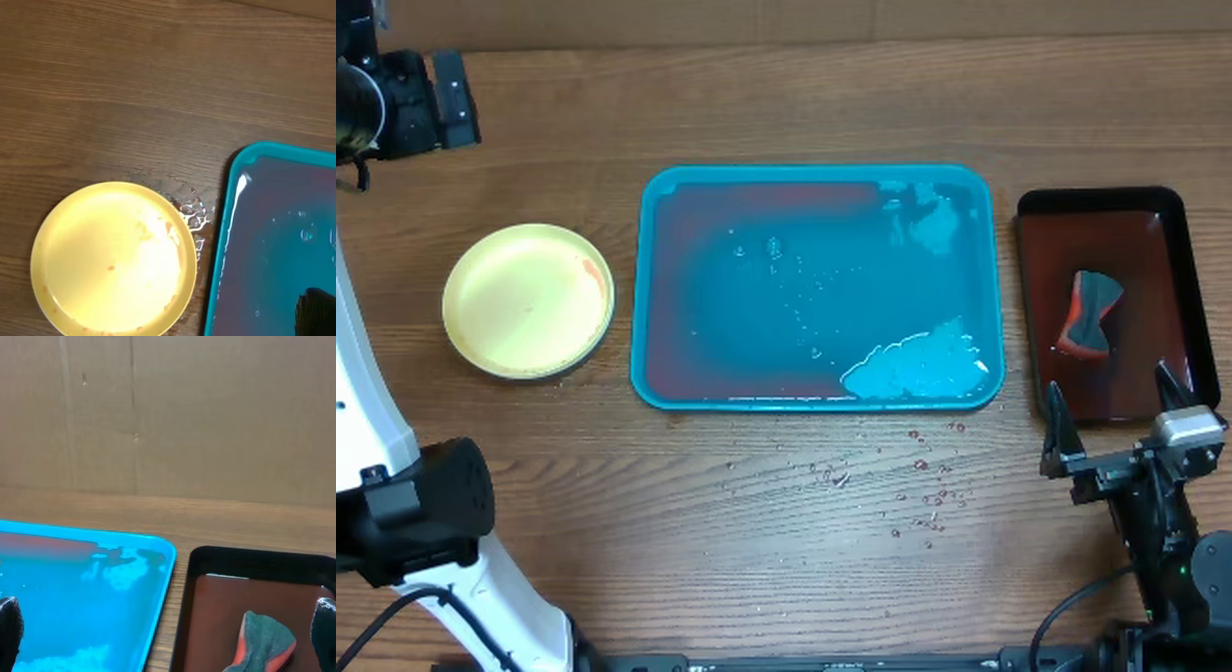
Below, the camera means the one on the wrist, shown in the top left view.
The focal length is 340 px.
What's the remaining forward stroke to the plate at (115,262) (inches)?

Approx. 9.8 inches.

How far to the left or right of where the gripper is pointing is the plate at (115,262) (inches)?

Left 0.9 inches.

